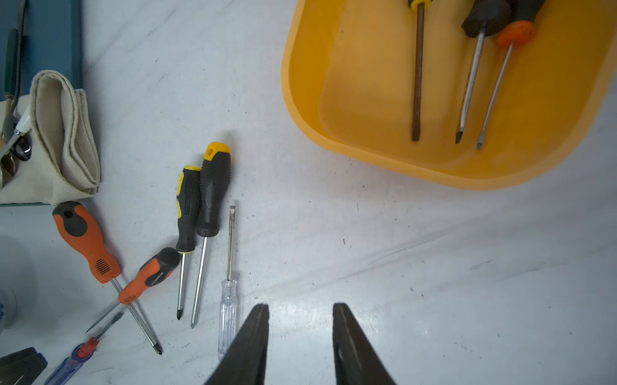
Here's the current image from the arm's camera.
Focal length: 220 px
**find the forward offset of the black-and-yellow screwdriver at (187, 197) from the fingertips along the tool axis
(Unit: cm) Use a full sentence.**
Looking down the gripper's axis, the fingertips are behind the black-and-yellow screwdriver at (187, 197) by 12.2 cm.

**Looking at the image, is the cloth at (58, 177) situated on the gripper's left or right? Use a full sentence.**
To reach the cloth at (58, 177), the hand has to go left.

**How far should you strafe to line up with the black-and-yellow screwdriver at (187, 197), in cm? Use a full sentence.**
Taken left-right from the claw, the black-and-yellow screwdriver at (187, 197) is located 11.1 cm to the left.

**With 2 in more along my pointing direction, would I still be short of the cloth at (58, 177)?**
Yes.

